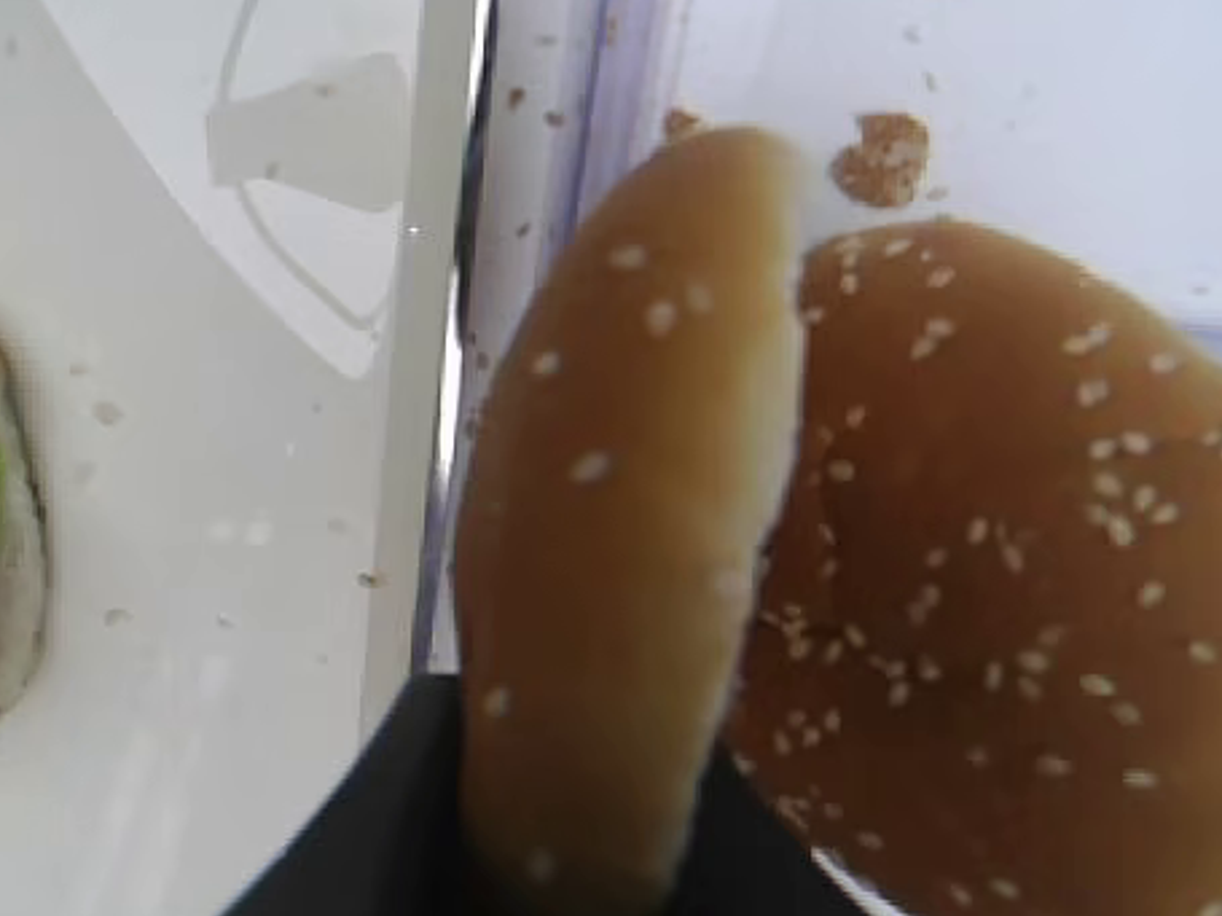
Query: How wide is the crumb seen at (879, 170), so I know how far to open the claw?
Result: 1.4 cm
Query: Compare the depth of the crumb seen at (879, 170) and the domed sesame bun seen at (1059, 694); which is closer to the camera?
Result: the domed sesame bun
